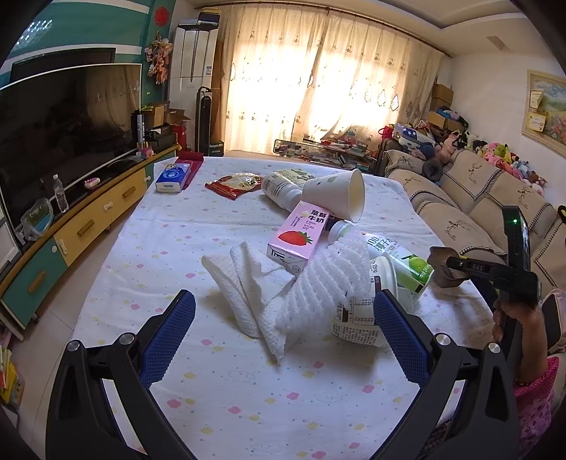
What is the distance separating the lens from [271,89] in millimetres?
2376

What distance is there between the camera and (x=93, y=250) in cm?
105.7

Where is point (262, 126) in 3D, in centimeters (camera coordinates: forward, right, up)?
(264.8, -26.3, 135.8)

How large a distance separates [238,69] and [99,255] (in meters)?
2.58

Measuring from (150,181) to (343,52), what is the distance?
2.63 m

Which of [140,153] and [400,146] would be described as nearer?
[140,153]

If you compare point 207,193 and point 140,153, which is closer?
point 207,193

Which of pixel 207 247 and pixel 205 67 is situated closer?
pixel 207 247

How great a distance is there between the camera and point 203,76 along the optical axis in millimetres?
1937

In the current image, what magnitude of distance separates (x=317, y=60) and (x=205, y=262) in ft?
9.57

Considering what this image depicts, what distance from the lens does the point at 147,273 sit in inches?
8.69

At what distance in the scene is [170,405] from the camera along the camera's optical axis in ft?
0.38

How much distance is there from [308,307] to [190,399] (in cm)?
12.7

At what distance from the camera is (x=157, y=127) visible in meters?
1.65

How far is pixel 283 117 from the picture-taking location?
8.479ft

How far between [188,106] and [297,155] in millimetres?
1422

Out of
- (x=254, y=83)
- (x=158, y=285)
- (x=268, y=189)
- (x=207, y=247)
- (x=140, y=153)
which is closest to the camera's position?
(x=158, y=285)

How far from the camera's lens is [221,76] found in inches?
88.50

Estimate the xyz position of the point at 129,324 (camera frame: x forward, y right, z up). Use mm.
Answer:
(163, -152, -94)

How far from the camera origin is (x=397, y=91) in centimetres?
217.9

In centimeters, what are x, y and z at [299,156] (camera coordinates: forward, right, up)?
(250.8, 19.9, 87.2)

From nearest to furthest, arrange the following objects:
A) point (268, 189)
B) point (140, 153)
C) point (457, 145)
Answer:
point (268, 189) < point (140, 153) < point (457, 145)

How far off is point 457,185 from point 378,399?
87.05 inches
